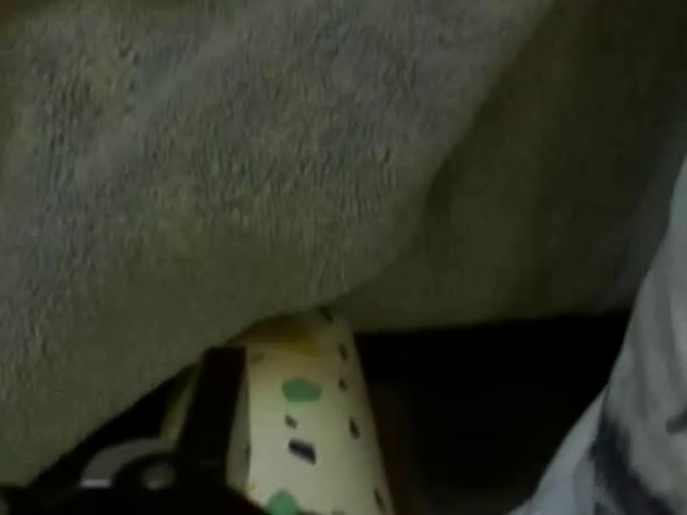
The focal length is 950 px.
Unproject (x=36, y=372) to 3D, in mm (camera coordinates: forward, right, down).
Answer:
(238, -77, 29)

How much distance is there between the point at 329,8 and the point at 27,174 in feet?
0.272

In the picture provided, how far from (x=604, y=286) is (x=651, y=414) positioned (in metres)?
0.090

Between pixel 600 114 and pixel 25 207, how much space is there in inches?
6.55

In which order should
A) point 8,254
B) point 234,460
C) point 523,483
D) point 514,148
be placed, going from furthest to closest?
1. point 523,483
2. point 514,148
3. point 8,254
4. point 234,460

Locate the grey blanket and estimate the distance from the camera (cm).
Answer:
(168,141), 22.5 cm

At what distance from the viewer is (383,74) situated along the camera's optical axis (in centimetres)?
22.7

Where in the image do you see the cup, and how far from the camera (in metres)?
(325,431), 0.266 metres

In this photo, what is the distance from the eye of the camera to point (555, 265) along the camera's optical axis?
304 mm

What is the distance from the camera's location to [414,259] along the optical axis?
0.292 m

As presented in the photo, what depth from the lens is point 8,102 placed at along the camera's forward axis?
0.228 meters

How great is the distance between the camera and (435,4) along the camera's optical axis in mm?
229

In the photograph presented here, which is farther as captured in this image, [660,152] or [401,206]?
[660,152]

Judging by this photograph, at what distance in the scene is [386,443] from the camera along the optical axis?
1.162ft

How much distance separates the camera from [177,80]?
0.232m

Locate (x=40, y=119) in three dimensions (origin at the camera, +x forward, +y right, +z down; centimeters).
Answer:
(22.8, -7.3, -3.3)

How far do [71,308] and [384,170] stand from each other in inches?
3.27

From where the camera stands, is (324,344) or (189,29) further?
(324,344)

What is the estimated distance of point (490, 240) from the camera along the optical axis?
0.968 feet
